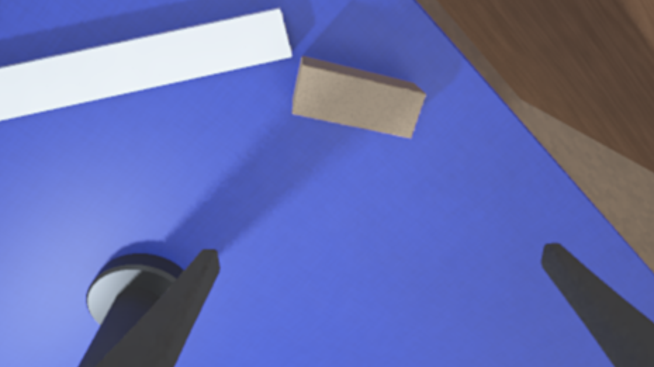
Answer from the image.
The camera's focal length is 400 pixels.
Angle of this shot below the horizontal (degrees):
62
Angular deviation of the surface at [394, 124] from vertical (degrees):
90
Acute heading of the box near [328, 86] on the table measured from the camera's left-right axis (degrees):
13
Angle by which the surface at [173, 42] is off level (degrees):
0
